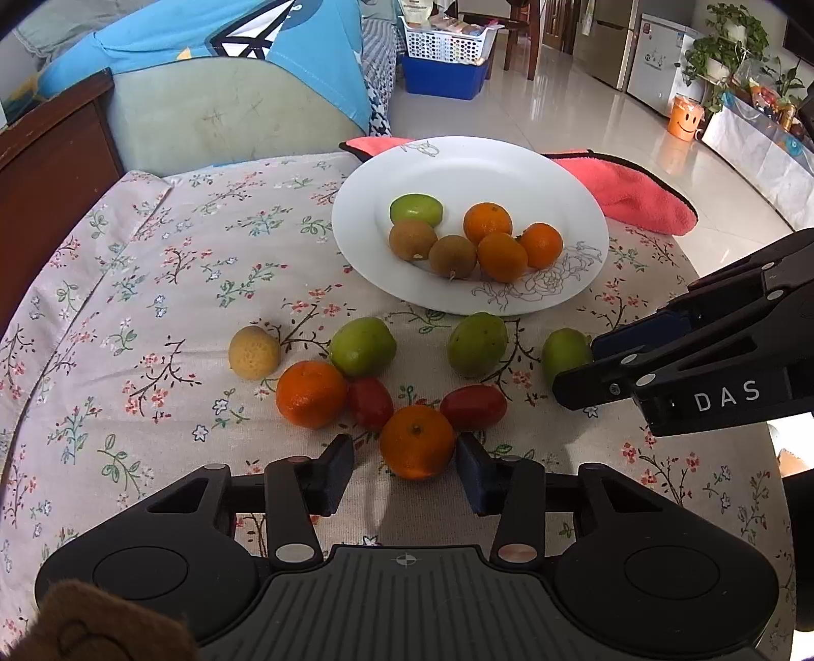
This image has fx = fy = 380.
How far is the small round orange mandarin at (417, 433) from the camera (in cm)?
15.5
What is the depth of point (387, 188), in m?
0.28
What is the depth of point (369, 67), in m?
0.62
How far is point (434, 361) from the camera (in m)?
0.20
